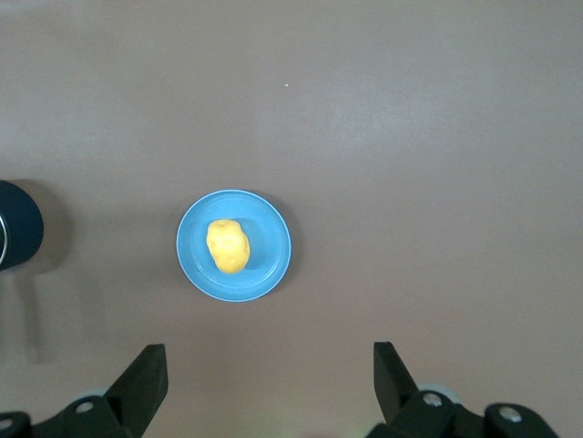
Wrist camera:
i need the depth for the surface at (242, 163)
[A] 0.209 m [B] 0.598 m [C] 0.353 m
B
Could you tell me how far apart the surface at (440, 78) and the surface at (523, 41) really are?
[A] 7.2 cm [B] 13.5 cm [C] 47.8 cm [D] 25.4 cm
B
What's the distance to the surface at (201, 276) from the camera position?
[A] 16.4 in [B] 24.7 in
B
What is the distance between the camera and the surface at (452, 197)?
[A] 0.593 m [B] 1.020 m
A
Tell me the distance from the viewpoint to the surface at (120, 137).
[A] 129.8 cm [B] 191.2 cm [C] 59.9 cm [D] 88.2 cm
C
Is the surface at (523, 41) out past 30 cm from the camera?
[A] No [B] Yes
B
